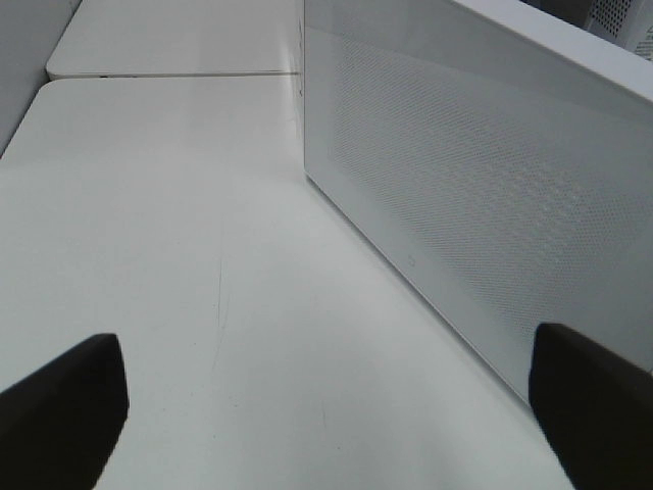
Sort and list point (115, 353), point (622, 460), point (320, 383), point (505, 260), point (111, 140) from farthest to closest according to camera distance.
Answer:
point (111, 140) → point (320, 383) → point (505, 260) → point (115, 353) → point (622, 460)

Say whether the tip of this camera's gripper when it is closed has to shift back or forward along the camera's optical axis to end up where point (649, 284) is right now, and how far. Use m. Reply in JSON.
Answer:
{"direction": "forward", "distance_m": 0.133}

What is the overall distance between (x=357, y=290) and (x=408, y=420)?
0.125 metres

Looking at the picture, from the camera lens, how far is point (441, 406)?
0.389 m

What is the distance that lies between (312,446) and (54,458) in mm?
304

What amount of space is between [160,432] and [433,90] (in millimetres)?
313

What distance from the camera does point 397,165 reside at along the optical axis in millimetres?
406

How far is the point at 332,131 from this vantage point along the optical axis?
1.587ft

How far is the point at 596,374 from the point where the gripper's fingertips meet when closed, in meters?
0.057

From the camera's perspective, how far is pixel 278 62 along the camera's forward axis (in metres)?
0.773

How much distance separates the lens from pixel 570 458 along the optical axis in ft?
0.346

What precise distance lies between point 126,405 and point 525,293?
0.278m

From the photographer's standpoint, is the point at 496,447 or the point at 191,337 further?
the point at 191,337

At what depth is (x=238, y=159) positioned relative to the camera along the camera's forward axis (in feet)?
1.975

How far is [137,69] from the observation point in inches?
29.68

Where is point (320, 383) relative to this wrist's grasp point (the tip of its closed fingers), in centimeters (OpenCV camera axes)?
(-0.3, 9.6, 28.1)

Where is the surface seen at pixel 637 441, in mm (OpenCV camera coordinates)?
(52, 36, 84)

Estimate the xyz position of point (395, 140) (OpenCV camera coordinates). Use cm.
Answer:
(5.5, -6.5, 39.4)

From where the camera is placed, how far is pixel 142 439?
371 millimetres

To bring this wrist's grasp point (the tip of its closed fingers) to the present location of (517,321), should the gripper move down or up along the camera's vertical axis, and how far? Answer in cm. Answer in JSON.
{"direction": "down", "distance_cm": 3.6}

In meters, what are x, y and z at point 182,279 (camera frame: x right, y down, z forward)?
(-0.134, 0.053, 0.476)

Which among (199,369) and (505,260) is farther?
(199,369)

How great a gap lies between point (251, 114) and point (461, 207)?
1.276ft

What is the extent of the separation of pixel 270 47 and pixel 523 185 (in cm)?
60.5

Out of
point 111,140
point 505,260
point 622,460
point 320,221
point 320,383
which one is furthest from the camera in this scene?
point 111,140

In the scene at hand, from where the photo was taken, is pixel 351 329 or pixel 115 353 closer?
pixel 115 353

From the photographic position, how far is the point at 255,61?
0.776 meters
